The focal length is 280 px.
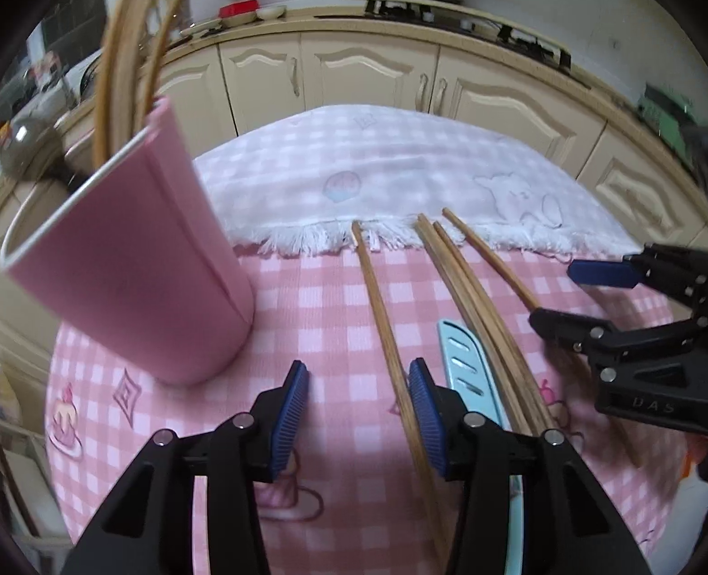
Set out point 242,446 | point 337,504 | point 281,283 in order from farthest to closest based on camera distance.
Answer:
point 281,283, point 337,504, point 242,446

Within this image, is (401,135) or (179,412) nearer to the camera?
(179,412)

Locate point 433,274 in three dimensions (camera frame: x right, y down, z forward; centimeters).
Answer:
(4.5, -0.8, 15.4)

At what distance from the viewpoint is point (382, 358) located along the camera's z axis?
13.0 cm

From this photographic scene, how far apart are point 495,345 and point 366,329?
68 mm

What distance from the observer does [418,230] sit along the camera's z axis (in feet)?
0.543

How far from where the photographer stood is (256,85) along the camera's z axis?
75.7 centimetres

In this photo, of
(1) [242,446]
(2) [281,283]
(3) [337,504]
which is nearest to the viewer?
(1) [242,446]

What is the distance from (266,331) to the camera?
13.6cm

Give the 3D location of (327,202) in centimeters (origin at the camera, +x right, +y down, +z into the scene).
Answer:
(-1.8, -5.7, 18.0)

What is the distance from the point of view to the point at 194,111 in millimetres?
763

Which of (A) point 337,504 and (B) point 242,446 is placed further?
(A) point 337,504

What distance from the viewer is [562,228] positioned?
176 mm

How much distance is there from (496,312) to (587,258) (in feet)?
0.404

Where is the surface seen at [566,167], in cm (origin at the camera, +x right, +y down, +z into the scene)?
(50.1, -29.0, 47.4)

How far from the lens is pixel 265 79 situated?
2.368 ft

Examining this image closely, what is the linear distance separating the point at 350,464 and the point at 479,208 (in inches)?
7.09

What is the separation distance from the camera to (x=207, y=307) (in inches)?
3.82

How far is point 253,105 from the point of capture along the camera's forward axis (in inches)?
33.25

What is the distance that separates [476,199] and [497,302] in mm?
85

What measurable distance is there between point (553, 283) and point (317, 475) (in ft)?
0.592

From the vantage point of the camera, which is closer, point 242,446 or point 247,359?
point 242,446

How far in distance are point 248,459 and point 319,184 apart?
6.90 inches
